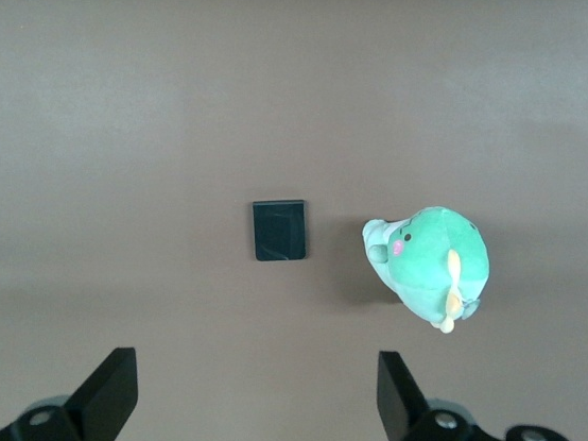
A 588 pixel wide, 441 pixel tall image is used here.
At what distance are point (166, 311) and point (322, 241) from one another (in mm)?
253

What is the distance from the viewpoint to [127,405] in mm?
143

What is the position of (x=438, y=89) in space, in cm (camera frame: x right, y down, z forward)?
(19.7, -17.8, 55.5)

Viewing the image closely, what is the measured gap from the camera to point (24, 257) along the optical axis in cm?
59.3

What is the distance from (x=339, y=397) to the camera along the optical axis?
2.074ft

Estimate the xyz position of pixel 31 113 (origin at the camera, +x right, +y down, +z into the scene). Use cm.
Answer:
(-36.6, -14.9, 55.8)

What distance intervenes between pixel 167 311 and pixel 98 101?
0.314 meters

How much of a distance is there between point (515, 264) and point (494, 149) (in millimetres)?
169

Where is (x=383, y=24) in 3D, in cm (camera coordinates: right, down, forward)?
(11.9, -26.0, 54.0)

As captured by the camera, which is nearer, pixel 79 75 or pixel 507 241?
pixel 79 75

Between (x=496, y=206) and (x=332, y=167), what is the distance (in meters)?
0.239

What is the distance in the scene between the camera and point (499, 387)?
0.628 metres

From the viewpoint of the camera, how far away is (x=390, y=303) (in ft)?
1.990

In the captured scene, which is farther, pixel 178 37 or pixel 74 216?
pixel 74 216

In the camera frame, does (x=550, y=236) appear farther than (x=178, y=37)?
Yes

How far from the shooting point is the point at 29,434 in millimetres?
101

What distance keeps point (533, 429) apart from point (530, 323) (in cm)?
59.6

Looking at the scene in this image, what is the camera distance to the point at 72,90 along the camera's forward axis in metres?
0.553

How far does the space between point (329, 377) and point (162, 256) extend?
0.308 meters

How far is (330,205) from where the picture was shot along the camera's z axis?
58.2cm

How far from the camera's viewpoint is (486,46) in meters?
0.545
